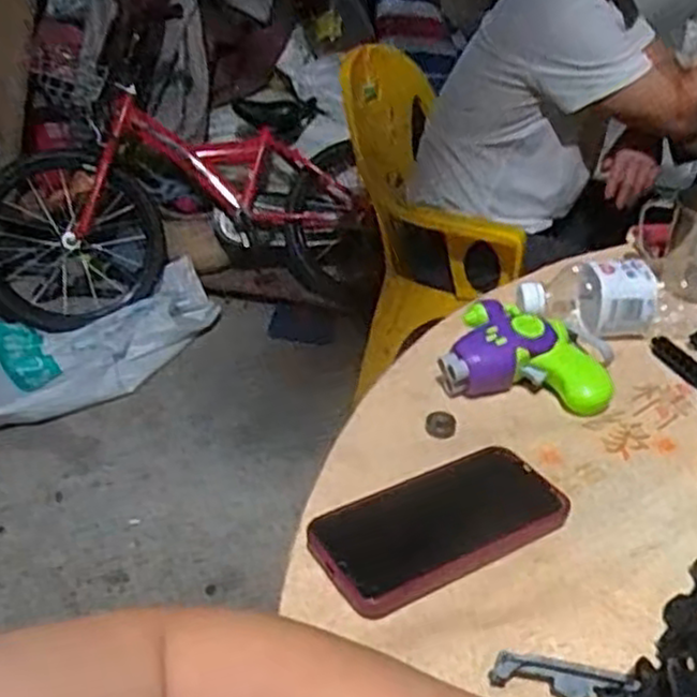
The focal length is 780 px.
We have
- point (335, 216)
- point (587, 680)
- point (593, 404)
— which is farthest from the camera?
point (335, 216)

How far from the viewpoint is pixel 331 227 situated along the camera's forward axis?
2056 mm

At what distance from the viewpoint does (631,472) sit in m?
0.540

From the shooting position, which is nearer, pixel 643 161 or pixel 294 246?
pixel 643 161

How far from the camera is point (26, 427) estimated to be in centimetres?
159.7

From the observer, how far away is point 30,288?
1.986 meters

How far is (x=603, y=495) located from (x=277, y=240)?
62.20 inches

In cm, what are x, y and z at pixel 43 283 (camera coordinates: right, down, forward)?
(-76.2, -16.2, 197.2)

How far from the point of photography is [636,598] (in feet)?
1.464

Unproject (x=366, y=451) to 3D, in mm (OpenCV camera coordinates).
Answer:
(12, 73, 548)

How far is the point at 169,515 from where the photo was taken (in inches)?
59.36

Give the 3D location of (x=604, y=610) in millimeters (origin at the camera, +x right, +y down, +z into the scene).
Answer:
(145, 149, 439)

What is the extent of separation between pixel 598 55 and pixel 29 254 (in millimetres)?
1326

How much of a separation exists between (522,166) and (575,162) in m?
0.108

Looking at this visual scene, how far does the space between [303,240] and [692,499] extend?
1624mm

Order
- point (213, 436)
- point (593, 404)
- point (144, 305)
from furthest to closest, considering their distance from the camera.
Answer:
1. point (144, 305)
2. point (213, 436)
3. point (593, 404)

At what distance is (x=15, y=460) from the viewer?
5.102 ft

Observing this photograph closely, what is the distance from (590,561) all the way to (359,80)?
1.141m

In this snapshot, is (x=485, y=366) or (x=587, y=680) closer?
(x=587, y=680)

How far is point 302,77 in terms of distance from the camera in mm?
2019

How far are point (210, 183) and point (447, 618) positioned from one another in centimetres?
166.3

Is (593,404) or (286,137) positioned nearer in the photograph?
(593,404)

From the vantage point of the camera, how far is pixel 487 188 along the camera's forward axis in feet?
4.877
